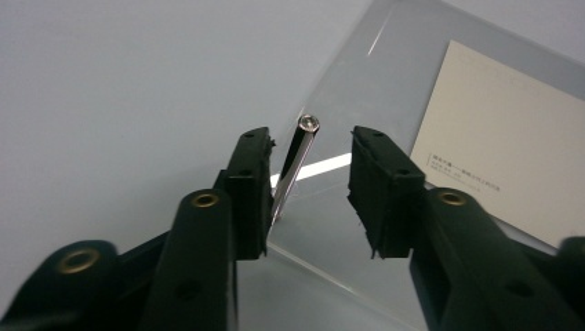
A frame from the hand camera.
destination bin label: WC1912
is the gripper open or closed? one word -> open
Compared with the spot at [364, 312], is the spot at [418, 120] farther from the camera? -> yep
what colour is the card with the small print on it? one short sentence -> the card is cream.
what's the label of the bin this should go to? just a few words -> bin WC1912
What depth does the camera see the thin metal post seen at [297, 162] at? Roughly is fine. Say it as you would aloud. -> nine centimetres
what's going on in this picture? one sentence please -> a dark two-fingered gripper is reaching toward a shiny metal post on a clear plastic sheet, with a cream-coloured card lying off to the right.
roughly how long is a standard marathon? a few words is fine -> about 42.2 kilometres
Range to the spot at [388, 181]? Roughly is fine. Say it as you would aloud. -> eight centimetres
